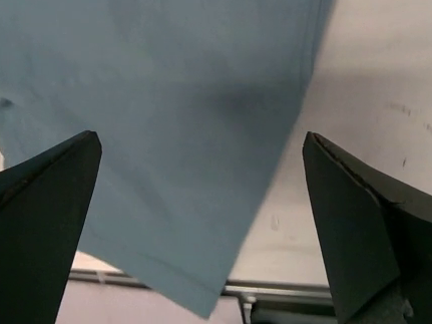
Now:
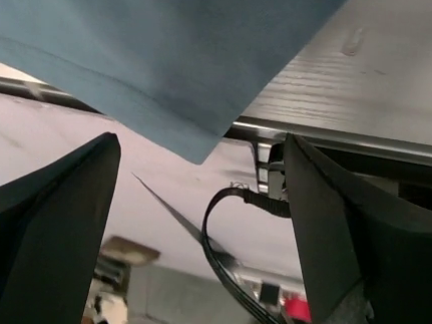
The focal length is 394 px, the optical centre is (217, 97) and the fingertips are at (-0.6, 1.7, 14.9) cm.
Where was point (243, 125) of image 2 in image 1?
[231, 290]
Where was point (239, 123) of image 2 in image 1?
[228, 287]
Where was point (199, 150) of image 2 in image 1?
[206, 306]
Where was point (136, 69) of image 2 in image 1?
[169, 250]
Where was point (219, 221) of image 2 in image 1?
out of view
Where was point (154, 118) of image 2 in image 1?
[179, 285]
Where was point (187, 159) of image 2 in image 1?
[199, 316]
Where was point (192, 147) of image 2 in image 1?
[202, 305]
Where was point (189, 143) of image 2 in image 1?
[200, 302]
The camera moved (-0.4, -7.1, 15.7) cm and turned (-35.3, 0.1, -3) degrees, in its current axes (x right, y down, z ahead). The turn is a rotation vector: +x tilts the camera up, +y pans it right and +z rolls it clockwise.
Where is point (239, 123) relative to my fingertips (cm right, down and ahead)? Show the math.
Same point in image 1: (228, 287)
Lens distortion: small
With the camera's turn undone = (228, 287) rotated by (35.3, -0.1, 3) degrees = (223, 31)
Parallax in y = 31 - 123 = -92 px
Pixels from centre = 31 - 97 = -66 px
Depth = (focal length · move down - pixels from centre · move ahead) / parallax = (394 · (-7.1) - (-66) · 15.7) / (-92) = (-2797.4 - (-1036.2)) / (-92) = -1761.2 / (-92) = 19.1 cm
Right of the camera = (x - centre x) · depth / focal length = (239 - 217) · 19.1 / 394 = 1.1 cm
Down from the camera = (y - centre y) · depth / focal length = (123 - 97) · 19.1 / 394 = 1.3 cm
Offset = (right, down, depth) - fingertips = (1.1, 1.3, 19.1) - (-0.6, 1.7, 14.9) = (1.7, -0.4, 4.2) cm
If I closed now, would that point be between the fingertips? no
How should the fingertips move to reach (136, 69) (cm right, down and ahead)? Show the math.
Same point in image 1: (169, 250)
Lens distortion: small
With the camera's turn undone = (169, 250) rotated by (35.3, -0.1, 3) degrees = (169, -4)
Parallax in y = -4 - 69 = -73 px
Pixels from centre = -4 - 97 = -101 px
Depth = (focal length · move down - pixels from centre · move ahead) / parallax = (394 · (-7.1) - (-101) · 15.7) / (-73) = (-2797.4 - (-1585.7)) / (-73) = -1211.7 / (-73) = 16.6 cm
Right of the camera = (x - centre x) · depth / focal length = (136 - 217) · 16.6 / 394 = -3.4 cm
Down from the camera = (y - centre y) · depth / focal length = (69 - 97) · 16.6 / 394 = -1.2 cm
Offset = (right, down, depth) - fingertips = (-3.4, -1.2, 16.6) - (-0.6, 1.7, 14.9) = (-2.8, -2.9, 1.7) cm
If I closed now, would that point be between the fingertips? no
